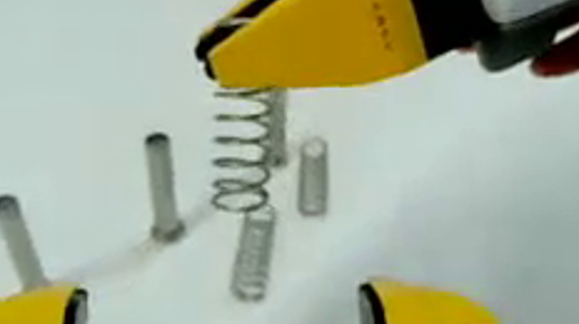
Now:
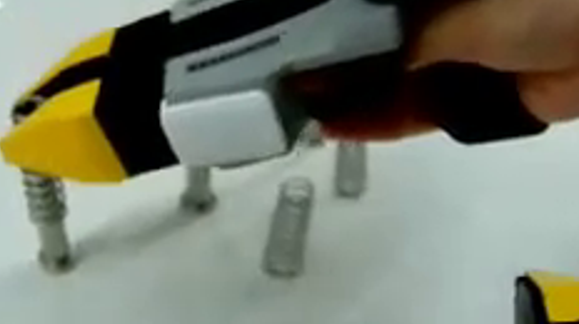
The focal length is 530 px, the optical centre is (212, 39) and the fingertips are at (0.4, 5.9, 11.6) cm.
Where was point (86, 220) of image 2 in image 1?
[60, 255]
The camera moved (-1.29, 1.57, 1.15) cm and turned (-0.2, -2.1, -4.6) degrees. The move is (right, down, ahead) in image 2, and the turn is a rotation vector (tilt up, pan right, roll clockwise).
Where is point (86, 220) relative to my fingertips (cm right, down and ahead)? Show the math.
Same point in image 1: (60, 255)
Lens distortion: too large to triangulate
Depth ≈ 22.8 cm
Right of the camera ≈ -5.8 cm
Down from the camera ≈ 8.3 cm
Offset = (right, down, depth) - fingertips = (-5.8, 8.3, 22.8) - (0.4, 5.9, 11.6) = (-6.2, 2.4, 11.2) cm
Between the fingers? no
